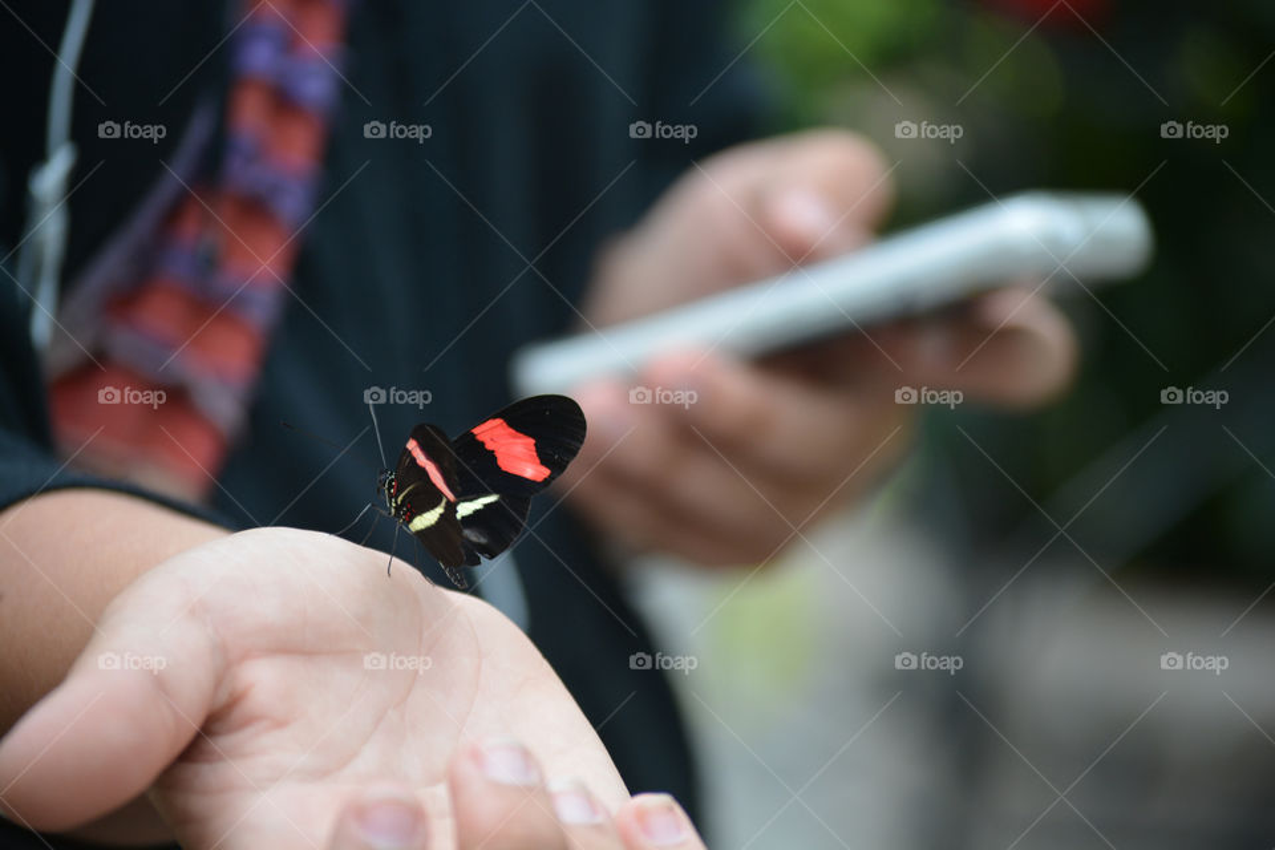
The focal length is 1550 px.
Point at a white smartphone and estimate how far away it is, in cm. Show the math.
Pixel: (873, 287)
Endpoints: (517, 372), (1144, 218)
Apparent size = √((1144 − 517)² + (372 − 218)²) = 646 px
Physical size ≈ 13.7 cm
Depth = focal length × physical size ÷ apparent size = 1550 × 13.7 ÷ 646 = 32.9 cm
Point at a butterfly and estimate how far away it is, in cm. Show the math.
Pixel: (480, 478)
Endpoints: (408, 529), (578, 409)
Apparent size = √((578 − 408)² + (529 − 409)²) = 208 px
Physical size ≈ 3.3 cm
Depth = focal length × physical size ÷ apparent size = 1550 × 3.3 ÷ 208 = 24.6 cm
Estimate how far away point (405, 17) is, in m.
0.326
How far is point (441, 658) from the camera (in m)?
0.231
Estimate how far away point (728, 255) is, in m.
0.361
